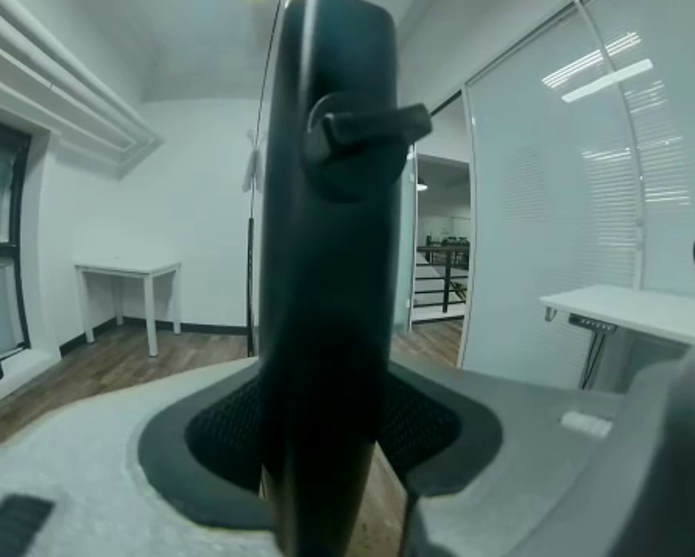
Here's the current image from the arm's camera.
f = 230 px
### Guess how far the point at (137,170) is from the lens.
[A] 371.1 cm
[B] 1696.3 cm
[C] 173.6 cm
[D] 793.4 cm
[C]

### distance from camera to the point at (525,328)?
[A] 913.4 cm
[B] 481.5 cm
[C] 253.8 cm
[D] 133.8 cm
[D]

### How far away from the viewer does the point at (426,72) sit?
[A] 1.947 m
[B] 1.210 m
[A]

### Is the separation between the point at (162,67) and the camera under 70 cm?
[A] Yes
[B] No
[B]

